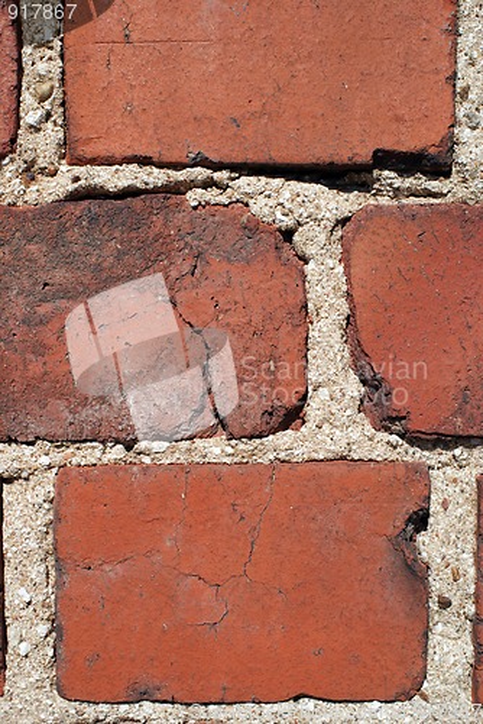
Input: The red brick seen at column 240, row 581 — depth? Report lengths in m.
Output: 0.331
